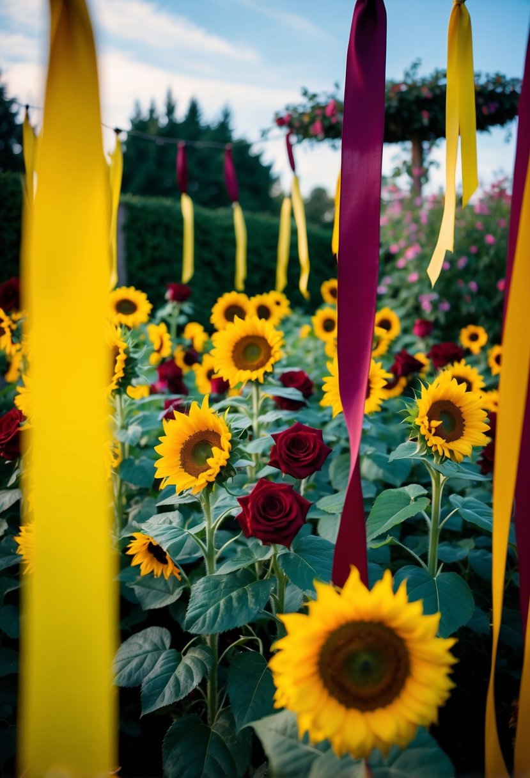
Can you estimate how long the burgundy ribbon located at 231,175 is in centimeters? Number only. 22.5
Tell me how far into the scene the sunflower located at 362,666 sits, measured from the camera. In centimeters, please. Number only. 84.9
Do you know how wide the burgundy ribbon located at 231,175 is in centimeters? Number only. 4.2
Not the length, the width: how wide is the sunflower located at 362,666 in centimeters? Number only. 19.8
Depth to the burgundy ribbon located at 231,175, please. In centimeters, please. Number only. 299.4
